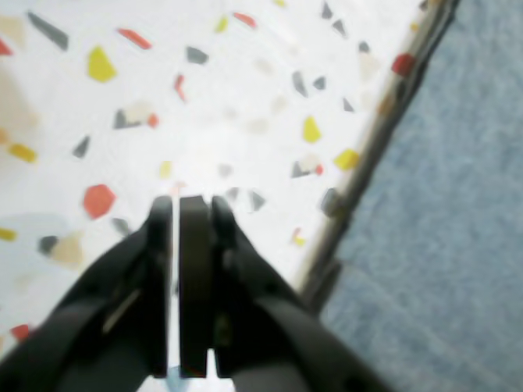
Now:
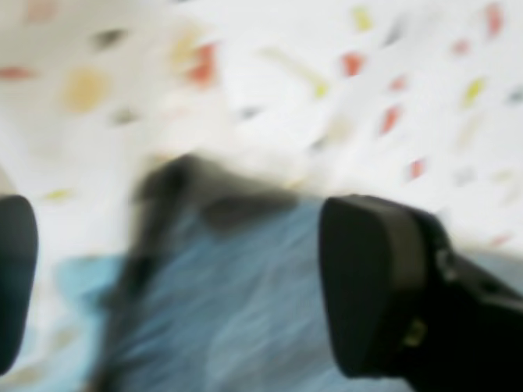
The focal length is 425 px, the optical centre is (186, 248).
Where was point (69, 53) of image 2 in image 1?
out of view
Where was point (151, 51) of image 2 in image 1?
out of view
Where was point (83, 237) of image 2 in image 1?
[292, 34]
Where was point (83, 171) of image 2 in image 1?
out of view
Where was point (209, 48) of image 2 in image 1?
out of view
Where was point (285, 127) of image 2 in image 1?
out of view
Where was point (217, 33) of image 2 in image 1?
out of view
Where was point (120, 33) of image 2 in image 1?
out of view
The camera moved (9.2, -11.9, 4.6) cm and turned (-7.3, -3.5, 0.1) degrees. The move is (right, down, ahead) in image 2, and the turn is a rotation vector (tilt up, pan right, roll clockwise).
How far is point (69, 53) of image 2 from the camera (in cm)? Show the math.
Same point in image 1: out of view, so can't triangulate
Depth by eye ≈ 12.1 cm
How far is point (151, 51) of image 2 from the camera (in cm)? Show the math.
Same point in image 1: out of view, so can't triangulate
Depth by eye ≈ 12.7 cm
